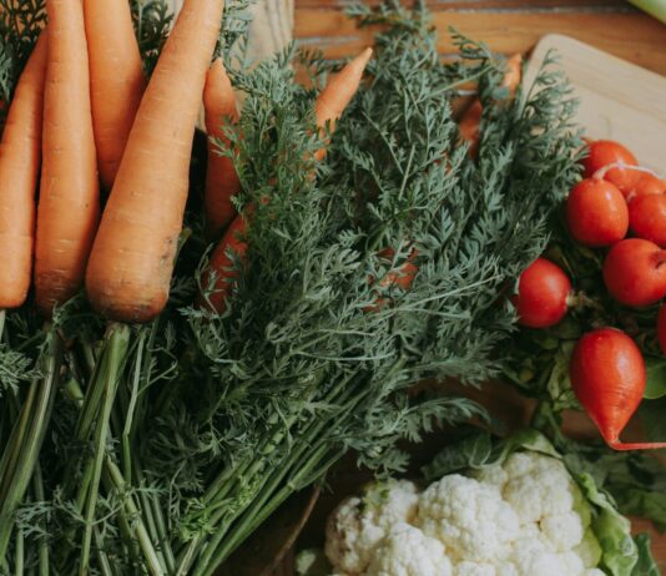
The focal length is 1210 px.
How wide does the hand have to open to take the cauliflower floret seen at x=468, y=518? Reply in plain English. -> I'd estimate 2.2 inches.
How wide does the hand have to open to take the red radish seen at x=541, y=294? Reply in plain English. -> I'd estimate 1.5 inches.
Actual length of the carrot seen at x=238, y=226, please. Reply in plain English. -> Roughly 6.3 inches.
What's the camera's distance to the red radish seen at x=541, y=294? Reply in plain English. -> I'd say 26.1 inches.
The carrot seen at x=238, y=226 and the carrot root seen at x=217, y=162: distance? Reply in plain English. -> The distance is about 1.4 inches.
